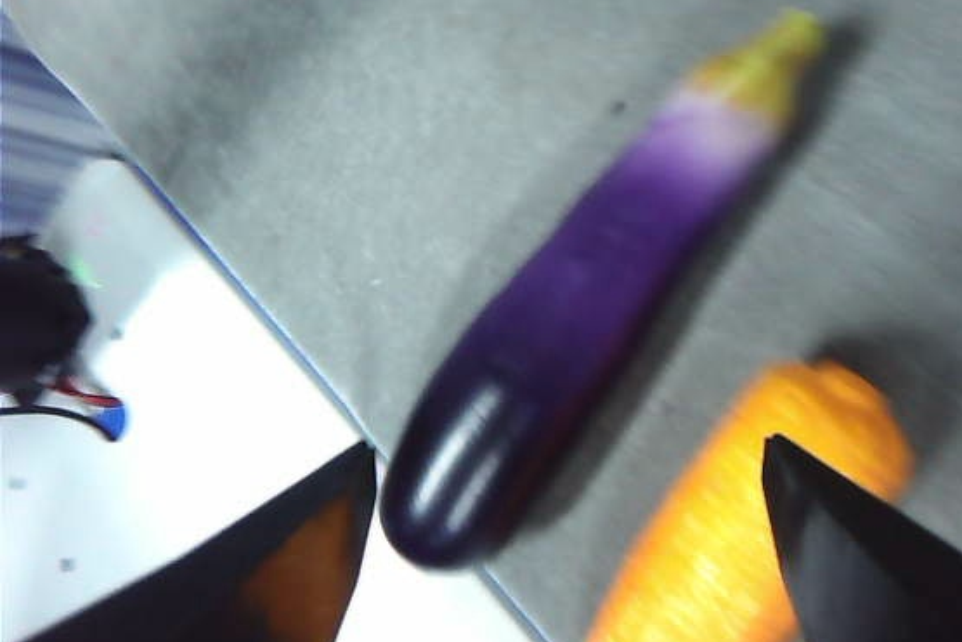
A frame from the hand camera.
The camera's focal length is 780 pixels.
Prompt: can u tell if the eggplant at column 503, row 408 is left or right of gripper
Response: left

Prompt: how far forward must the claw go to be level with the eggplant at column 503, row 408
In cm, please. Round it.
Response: 9 centimeters

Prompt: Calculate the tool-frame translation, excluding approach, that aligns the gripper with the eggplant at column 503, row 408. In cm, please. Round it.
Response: left 2 centimeters, down 5 centimeters

